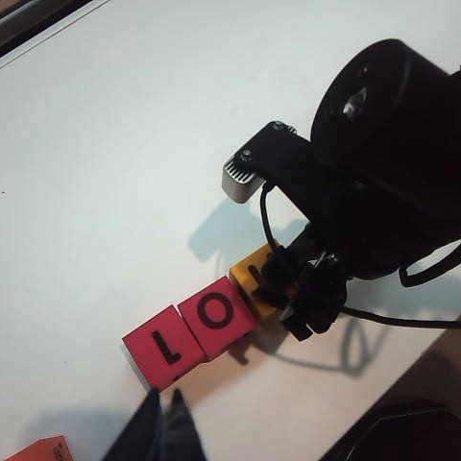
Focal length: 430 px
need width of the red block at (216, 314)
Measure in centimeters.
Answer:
5.1
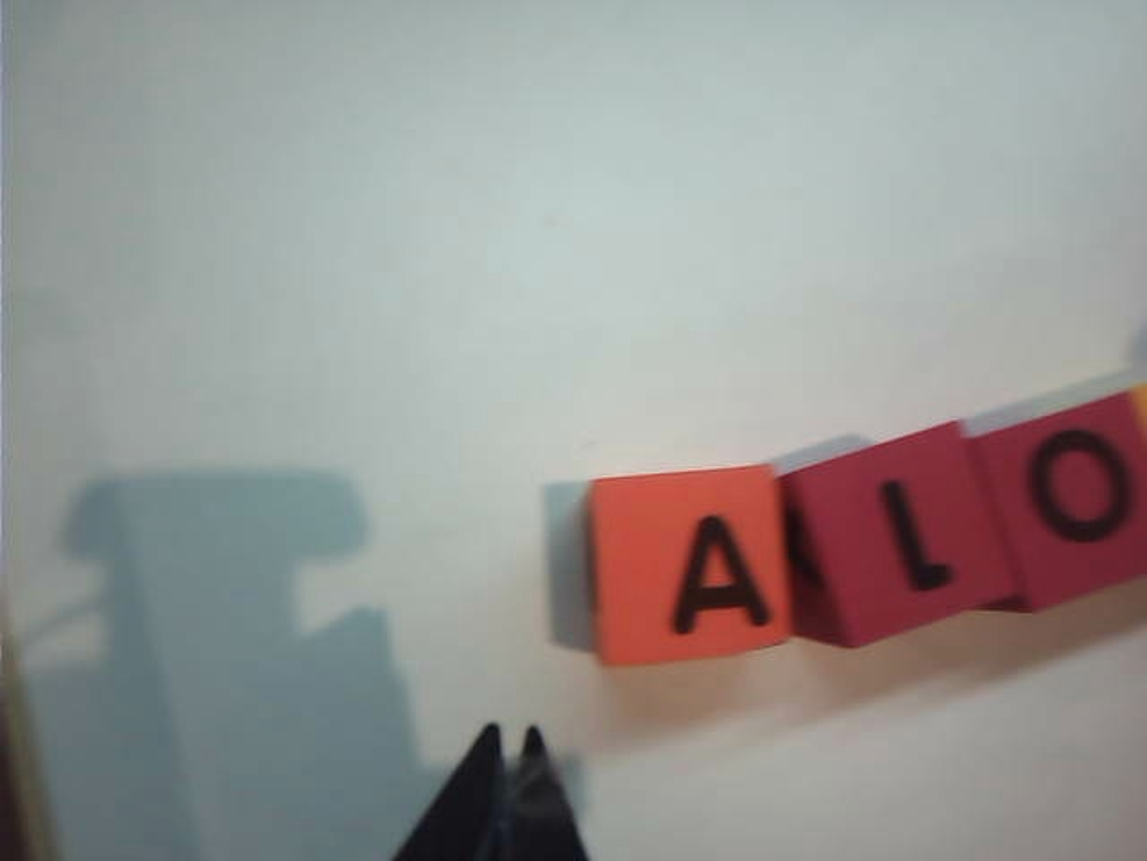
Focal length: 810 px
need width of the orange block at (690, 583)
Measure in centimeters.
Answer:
5.3
